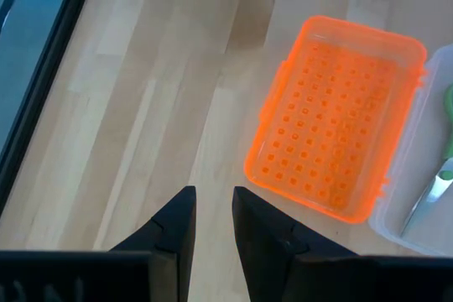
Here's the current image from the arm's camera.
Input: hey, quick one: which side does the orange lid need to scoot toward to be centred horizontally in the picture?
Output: Left.
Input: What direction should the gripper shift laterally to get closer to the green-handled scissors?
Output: Right.
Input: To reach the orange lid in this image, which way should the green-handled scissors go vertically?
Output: Up.
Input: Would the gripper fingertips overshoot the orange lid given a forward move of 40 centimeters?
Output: Yes.
